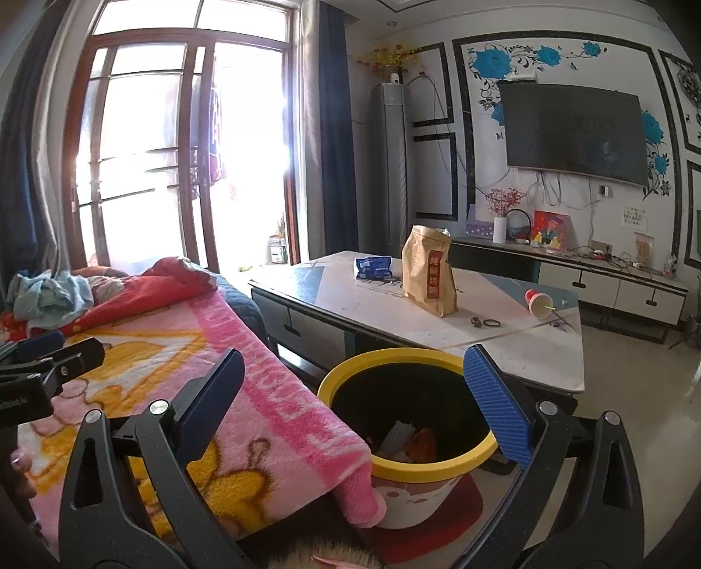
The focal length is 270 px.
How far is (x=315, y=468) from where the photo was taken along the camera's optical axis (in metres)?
0.19

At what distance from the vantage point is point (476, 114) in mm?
1807

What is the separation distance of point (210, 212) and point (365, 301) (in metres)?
1.36

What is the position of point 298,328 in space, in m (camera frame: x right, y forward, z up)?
(-0.196, 1.005, -0.189)

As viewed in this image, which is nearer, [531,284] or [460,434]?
[460,434]

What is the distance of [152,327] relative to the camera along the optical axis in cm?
44.0

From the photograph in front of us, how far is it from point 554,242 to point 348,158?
176.0 centimetres

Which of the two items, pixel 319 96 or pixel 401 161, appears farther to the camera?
pixel 401 161

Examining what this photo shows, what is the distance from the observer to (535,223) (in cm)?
171.9

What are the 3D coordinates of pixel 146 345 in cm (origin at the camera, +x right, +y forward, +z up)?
(-36.8, 37.7, -12.0)

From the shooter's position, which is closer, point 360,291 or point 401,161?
point 360,291

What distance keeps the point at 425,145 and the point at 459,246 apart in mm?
1079

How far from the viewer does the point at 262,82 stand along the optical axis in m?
1.90

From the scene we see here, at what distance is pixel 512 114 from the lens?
153.9 cm

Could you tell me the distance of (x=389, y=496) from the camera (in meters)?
0.27

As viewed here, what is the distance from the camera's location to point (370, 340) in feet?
2.41

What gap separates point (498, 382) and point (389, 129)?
236.3 cm

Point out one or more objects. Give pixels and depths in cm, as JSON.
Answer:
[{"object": "table", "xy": [504, 346], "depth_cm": 57.6}, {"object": "red cup", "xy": [539, 302], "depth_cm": 67.5}]
